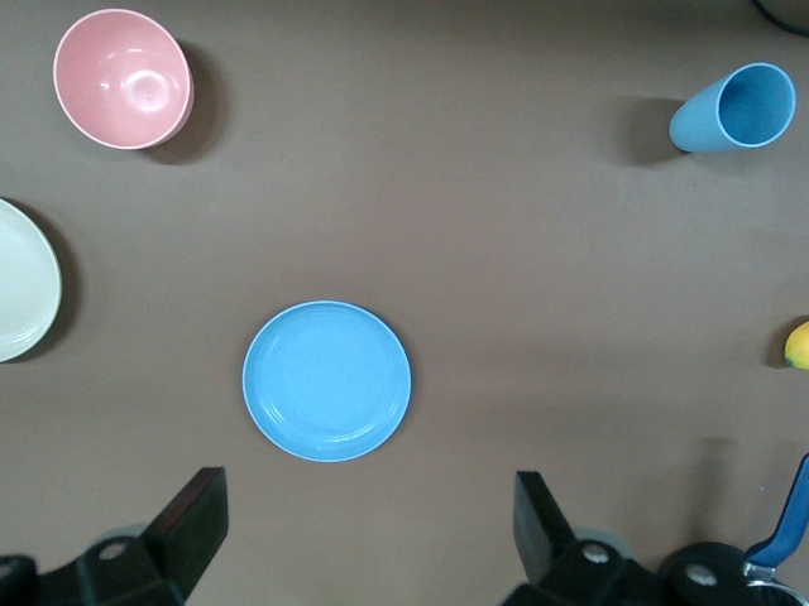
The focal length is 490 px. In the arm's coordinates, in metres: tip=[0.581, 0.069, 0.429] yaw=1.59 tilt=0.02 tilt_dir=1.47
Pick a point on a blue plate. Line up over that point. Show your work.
Blue plate: at (326, 369)
Going straight down, the gripper lands at: (387, 312)
Offset right in the picture ~ -0.074 m
Offset up in the picture ~ -0.070 m
Picture right, in the arm's axes = (cos(yaw), sin(yaw)) = (cos(1.59), sin(1.59)) = (-0.019, 1.000)
Picture up, in the arm's axes = (-sin(yaw), cos(yaw)) = (-1.000, -0.019)
Move = offset right * picture right + offset up * picture up = -0.074 * (-0.019, 1.000) + (-0.070) * (-1.000, -0.019) = (0.071, -0.073) m
New position = tip + move = (0.581, 0.069) + (0.071, -0.073) = (0.652, -0.004) m
Distance to move = sqrt(0.071**2 + (-0.073)**2) = 0.102 m
Lined up before the move (within 0.02 m)? 0.102 >= 0.02, so no
